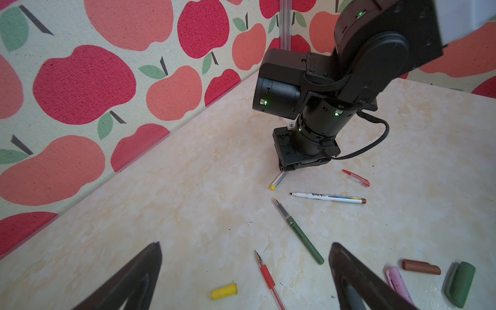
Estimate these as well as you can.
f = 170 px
Straight-line range from the fingertips to the white pen near (307, 195): 11.0 inches.
Straight-line range from the fingertips to the lilac pen near (395, 280): 11.2 inches.
Straight-line range from the fingertips to the dark green pen near (314, 252): 9.4 inches.
Straight-line range from the fingertips to the red pen near (352, 176): 13.5 inches.
